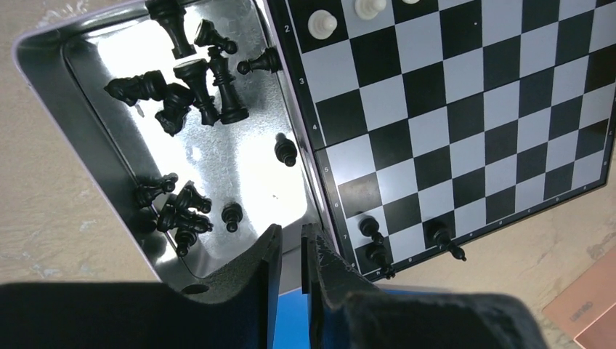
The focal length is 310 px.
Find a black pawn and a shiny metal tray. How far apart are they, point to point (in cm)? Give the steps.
Black pawn: pixel (266, 62), depth ~ 18.9 cm
Shiny metal tray: pixel (110, 45), depth ~ 17.7 cm
Offset in the image plane ~ 8.8 cm
Depth offset = 18.9 - 17.7 = 1.2 cm
Total distance = sqrt(offset in the image plane**2 + depth offset**2) = sqrt(8.8**2 + 1.2**2) = 8.9 cm
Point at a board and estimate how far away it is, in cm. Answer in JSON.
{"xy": [454, 91], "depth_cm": 22.6}
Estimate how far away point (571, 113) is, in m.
0.261
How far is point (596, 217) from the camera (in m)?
0.351
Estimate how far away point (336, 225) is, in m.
0.248
